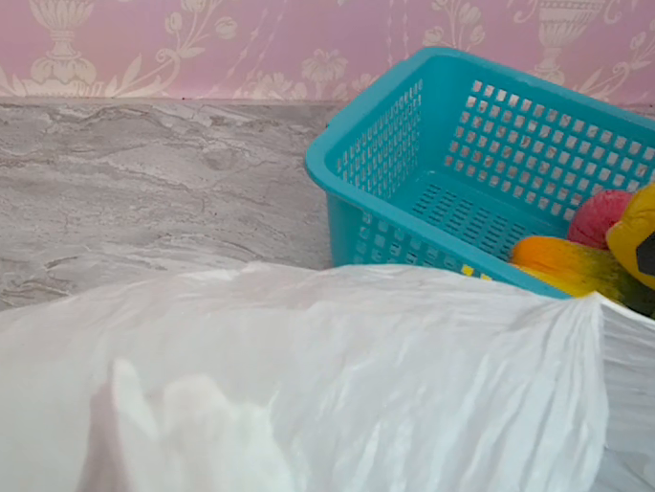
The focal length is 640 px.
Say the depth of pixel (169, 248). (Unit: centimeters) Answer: 47.7 cm
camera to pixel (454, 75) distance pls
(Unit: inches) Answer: 23.0 in
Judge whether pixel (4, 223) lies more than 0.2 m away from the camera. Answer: yes
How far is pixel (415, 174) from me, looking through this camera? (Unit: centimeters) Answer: 61.0 cm
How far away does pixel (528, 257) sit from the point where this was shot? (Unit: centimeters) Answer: 50.3 cm
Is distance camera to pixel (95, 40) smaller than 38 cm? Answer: no
